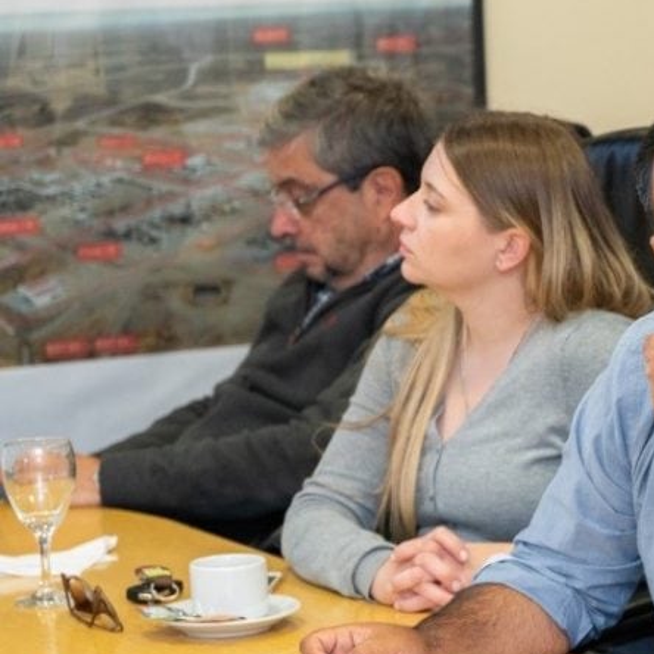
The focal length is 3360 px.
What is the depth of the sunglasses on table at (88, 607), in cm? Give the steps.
Opposite edges: (60, 576), (122, 631)
Real size ≈ 9.6 cm
Size in pixels = √((122 − 60)² + (631 − 576)²) = 83 px
Depth = focal length × real size ÷ size in pixels = 3360 × 9.6 ÷ 83 = 388.6 cm
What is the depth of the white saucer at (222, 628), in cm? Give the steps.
Opposite edges: (144, 615), (301, 604)
Real size ≈ 17.9 cm
Size in pixels = √((301 − 144)² + (615 − 604)²) = 157 px
Depth = focal length × real size ÷ size in pixels = 3360 × 17.9 ÷ 157 = 383.1 cm
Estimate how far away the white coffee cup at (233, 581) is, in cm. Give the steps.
Opposite edges: (188, 584), (268, 584)
Real size ≈ 9.2 cm
Size in pixels = 268 − 188 = 80 px
Depth = focal length × real size ÷ size in pixels = 3360 × 9.2 ÷ 80 = 386.4 cm
